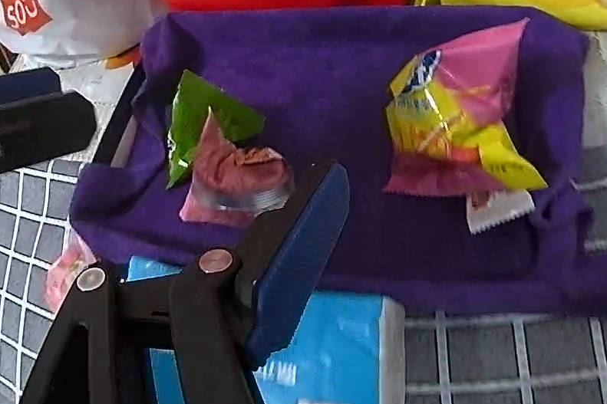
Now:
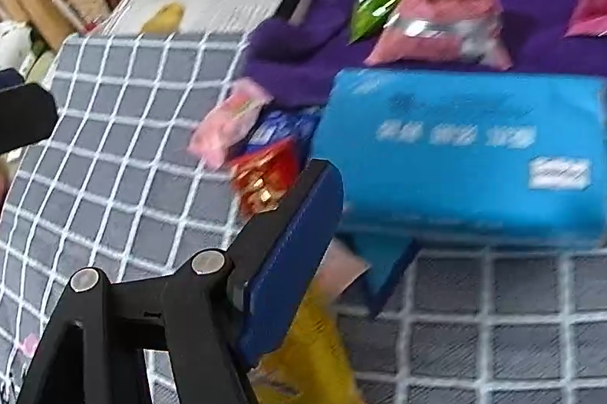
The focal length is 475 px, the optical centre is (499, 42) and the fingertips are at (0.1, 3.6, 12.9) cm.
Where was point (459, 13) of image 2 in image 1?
[246, 184]
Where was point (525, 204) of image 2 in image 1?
out of view
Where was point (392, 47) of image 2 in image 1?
[195, 209]
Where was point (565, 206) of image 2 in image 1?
out of view
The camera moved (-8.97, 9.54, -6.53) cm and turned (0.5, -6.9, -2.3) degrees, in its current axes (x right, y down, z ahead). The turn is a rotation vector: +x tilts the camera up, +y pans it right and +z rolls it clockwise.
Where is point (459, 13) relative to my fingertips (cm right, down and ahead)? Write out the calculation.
In image 1: (246, 184)
Lens distortion: too large to triangulate
Depth ≈ 30.7 cm
Right of the camera = (x − centre x) × depth / focal length = (459 − 499) × 30.7 / 475 = -2.6 cm
Down from the camera = (y − centre y) × depth / focal length = (13 − 42) × 30.7 / 475 = -1.9 cm
From the fingertips = (right, down, depth) − fingertips = (-2.6, -1.9, 30.7) − (0.1, 3.6, 12.9) = (-2.7, -5.5, 17.8) cm
Is that point where the fingertips would close? no
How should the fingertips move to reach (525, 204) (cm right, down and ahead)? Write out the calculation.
In image 1: out of view, so can't triangulate
Depth ≈ 20.7 cm
Right of the camera ≈ 1.2 cm
Down from the camera ≈ 7.4 cm
From the fingertips = (right, down, depth) − fingertips = (1.2, 7.4, 20.7) − (0.1, 3.6, 12.9) = (1.1, 3.8, 7.8) cm
Is that point where the fingertips would close? no
